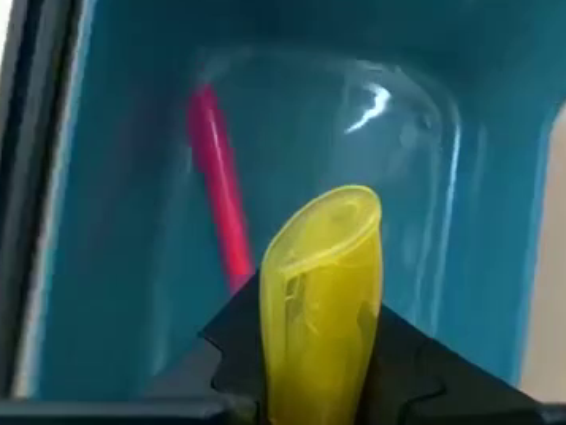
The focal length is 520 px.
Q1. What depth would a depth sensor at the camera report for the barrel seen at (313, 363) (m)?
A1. 0.066 m

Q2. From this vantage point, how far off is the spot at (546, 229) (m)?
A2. 0.212 m

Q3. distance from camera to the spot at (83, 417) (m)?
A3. 0.034 m

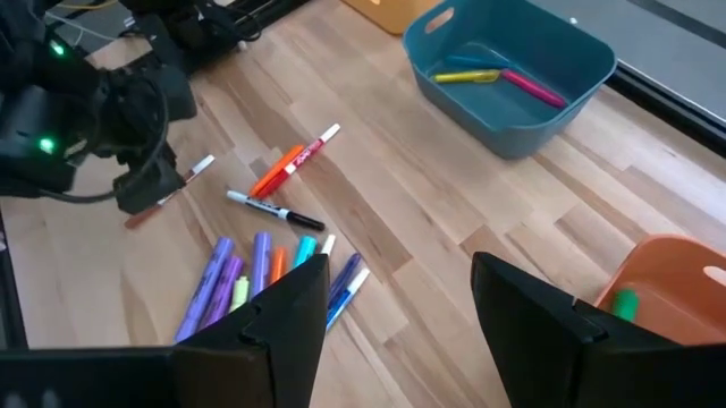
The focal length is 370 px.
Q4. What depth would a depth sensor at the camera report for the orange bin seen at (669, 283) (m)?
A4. 0.323 m

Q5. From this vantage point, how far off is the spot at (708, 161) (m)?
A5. 0.382 m

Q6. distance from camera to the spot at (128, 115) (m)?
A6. 0.349 m

